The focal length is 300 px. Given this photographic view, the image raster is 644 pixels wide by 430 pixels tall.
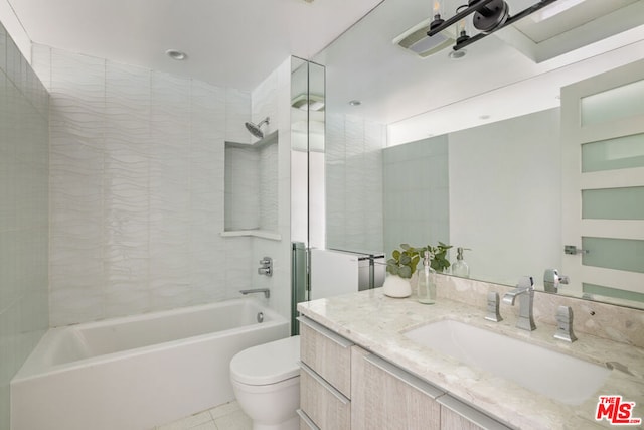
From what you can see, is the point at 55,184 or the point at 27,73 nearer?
the point at 27,73

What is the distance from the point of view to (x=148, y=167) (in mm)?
2533

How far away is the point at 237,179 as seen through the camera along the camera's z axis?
308cm

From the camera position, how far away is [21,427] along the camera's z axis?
1.55 m

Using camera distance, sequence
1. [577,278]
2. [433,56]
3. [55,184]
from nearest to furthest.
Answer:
[577,278] < [433,56] < [55,184]

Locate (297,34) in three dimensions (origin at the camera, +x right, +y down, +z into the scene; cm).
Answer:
(-17, -121, 204)

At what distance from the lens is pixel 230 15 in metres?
1.83

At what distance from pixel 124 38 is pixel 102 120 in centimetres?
65

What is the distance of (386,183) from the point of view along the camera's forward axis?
1786 millimetres

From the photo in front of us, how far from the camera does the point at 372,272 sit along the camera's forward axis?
1881 mm

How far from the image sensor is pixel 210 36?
2.05m

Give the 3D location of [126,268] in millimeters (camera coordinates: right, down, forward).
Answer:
(-1570, 428, 2445)

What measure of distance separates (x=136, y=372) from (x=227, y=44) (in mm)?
2217

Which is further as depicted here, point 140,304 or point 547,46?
point 140,304

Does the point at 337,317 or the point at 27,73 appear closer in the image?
the point at 337,317

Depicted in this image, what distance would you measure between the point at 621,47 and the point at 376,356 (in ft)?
4.12

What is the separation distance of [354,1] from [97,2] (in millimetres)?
1448

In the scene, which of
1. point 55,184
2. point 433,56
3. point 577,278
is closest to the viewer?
point 577,278

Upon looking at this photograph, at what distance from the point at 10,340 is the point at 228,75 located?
2.28m

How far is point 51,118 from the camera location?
2.20 metres

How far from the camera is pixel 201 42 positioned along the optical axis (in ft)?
7.00

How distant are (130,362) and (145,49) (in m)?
2.12

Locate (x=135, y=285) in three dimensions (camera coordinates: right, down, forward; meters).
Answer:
(-1.52, 0.57, 2.48)
